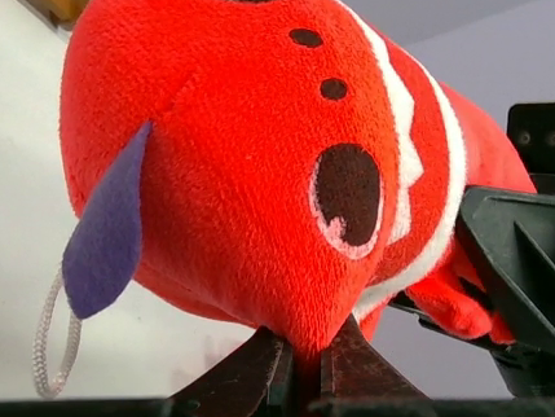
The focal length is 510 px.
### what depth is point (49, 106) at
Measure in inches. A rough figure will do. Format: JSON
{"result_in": 17}

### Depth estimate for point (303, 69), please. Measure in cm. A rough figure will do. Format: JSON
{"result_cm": 12}

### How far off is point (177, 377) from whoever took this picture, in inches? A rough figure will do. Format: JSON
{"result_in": 19}

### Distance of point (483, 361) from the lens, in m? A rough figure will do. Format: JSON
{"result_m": 0.65}

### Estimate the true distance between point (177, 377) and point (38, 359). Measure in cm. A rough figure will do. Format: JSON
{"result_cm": 18}

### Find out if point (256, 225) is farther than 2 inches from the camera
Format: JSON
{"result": true}

